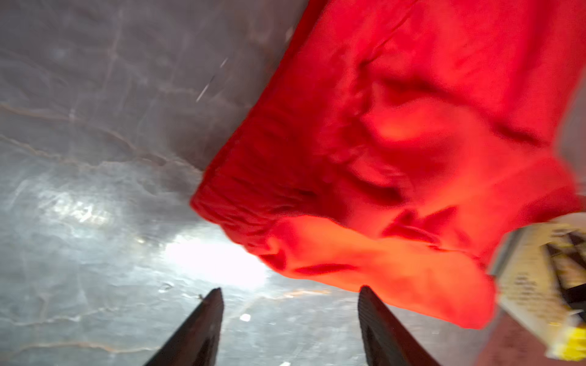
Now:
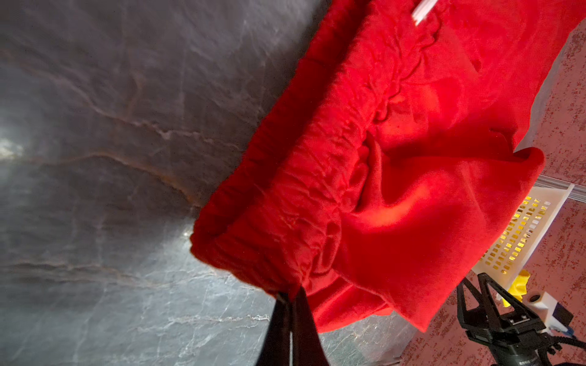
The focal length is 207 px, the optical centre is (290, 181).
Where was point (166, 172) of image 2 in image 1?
[80, 339]
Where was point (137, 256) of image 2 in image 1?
out of view
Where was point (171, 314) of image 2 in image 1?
out of view
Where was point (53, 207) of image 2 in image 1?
out of view
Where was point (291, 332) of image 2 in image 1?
on the gripper
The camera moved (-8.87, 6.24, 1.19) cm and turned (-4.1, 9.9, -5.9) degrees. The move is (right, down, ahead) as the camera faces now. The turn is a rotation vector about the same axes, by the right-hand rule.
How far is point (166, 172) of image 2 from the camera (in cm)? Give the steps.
Same point in image 1: (80, 339)
Lens distortion: small, but non-square pixels can throw off triangulation
Depth by eye ≈ 8.2 cm
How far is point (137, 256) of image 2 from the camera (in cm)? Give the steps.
Same point in image 1: out of view, so can't triangulate
Depth by eye ≈ 8.7 cm
